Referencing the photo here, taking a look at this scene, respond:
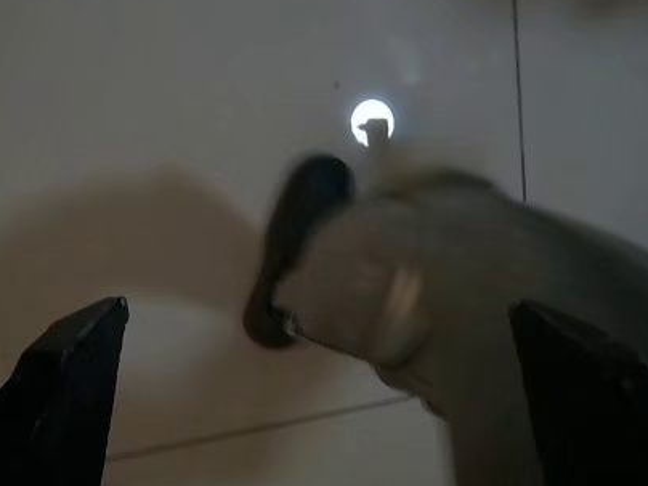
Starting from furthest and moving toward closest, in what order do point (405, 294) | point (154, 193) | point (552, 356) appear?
1. point (154, 193)
2. point (405, 294)
3. point (552, 356)

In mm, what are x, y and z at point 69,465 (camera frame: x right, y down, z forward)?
(-33, 29, 82)

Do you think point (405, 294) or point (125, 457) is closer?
point (405, 294)

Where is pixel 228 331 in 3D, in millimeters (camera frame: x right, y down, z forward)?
(-90, 83, 608)

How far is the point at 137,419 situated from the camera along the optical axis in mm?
604

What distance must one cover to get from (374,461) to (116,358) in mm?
588

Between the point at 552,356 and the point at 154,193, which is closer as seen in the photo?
the point at 552,356

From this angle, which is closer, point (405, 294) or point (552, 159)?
point (405, 294)

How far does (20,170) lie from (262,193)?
212 mm

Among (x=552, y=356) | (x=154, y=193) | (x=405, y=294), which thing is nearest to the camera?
(x=552, y=356)

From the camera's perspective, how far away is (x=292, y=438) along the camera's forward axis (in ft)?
2.080

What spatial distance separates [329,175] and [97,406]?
51.8 cm

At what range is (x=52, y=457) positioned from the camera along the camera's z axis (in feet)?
0.250

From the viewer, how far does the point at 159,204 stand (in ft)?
1.906

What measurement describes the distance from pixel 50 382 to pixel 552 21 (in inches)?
25.62

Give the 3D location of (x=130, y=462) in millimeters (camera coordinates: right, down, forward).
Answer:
(-185, 210, 609)

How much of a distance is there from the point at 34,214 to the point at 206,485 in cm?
30.3

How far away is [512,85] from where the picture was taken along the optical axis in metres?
0.633

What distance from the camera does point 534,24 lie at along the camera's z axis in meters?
0.632

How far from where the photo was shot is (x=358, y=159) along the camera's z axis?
0.610 m

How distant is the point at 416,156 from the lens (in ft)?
2.036

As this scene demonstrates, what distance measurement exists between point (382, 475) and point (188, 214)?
12.73 inches

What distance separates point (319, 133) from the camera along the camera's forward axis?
60.1 cm
